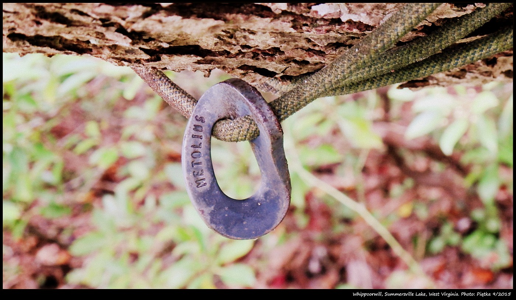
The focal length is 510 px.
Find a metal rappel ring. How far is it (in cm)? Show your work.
Position in the image: (265, 154)
Edge pixels: (223, 81), (246, 239)
Size in the image = sqrt((246 - 223)^2 + (239 - 81)^2) = 160 px
Real size ≈ 6.4 cm
Depth = focal length * real size / size in the image = 510 * 6.4 / 160 = 20.4 cm
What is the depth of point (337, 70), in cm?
19.7
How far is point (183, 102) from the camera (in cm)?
20.9
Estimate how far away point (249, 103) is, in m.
0.198
